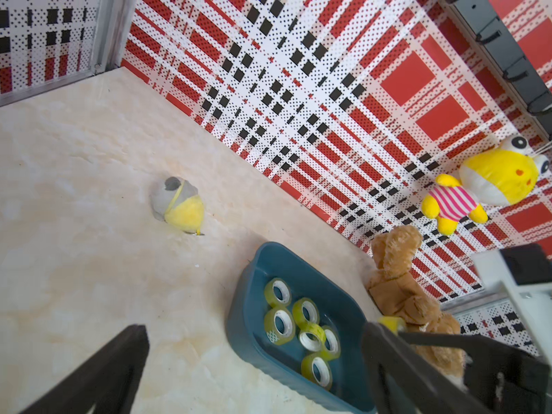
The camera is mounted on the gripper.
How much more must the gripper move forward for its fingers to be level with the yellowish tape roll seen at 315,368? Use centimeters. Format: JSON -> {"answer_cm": 15.4}
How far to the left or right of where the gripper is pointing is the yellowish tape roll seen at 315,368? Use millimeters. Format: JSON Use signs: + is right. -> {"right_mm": 97}
